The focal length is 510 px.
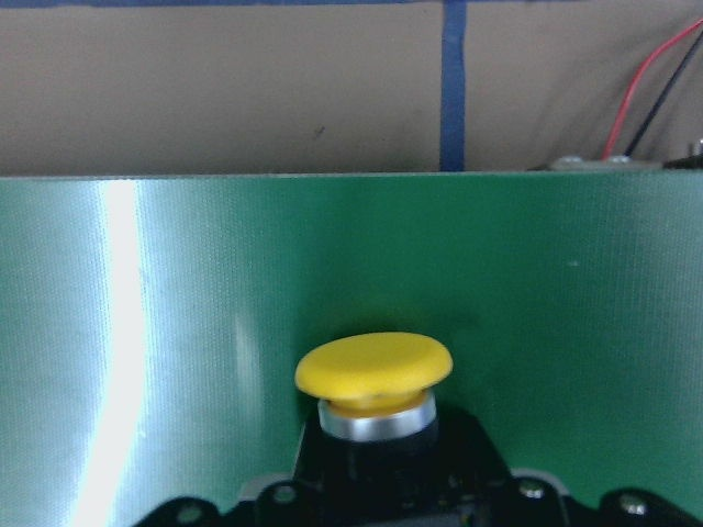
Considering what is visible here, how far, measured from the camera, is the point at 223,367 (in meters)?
0.149

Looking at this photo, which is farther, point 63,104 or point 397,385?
point 63,104

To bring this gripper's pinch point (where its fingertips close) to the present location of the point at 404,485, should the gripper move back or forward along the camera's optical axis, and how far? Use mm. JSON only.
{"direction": "back", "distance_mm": 38}

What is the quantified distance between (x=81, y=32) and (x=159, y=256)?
129 mm

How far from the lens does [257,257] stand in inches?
5.82

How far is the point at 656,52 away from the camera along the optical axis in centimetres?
21.3

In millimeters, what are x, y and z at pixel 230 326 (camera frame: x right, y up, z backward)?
(-36, -18, -149)

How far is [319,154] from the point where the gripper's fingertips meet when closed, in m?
0.121

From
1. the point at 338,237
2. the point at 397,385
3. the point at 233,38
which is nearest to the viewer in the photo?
the point at 397,385

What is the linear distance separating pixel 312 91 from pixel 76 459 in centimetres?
15.9

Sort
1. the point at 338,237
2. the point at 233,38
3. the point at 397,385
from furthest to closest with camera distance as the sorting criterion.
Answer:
the point at 233,38, the point at 338,237, the point at 397,385

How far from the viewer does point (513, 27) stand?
213 millimetres

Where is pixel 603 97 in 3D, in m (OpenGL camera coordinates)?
(0.105, 0.070, -0.215)

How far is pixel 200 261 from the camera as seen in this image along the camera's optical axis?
0.148 meters

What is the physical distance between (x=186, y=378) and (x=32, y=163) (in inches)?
5.24

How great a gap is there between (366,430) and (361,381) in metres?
0.013

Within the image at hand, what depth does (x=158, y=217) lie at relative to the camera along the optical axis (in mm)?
146

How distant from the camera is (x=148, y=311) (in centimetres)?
14.9

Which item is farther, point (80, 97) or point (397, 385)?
point (80, 97)

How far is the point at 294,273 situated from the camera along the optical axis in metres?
0.148

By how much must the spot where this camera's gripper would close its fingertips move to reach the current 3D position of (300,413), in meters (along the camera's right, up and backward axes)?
(-0.027, 0.014, 0.010)

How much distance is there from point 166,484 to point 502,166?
173 mm

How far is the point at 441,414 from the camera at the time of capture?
5.97 inches

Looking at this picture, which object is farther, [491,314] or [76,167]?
[76,167]

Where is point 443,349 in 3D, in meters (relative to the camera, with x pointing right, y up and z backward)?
(0.024, -0.023, -0.139)

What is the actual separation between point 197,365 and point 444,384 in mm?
73

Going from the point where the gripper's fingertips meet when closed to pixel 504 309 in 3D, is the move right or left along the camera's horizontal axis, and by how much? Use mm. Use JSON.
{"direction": "right", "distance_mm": 32}
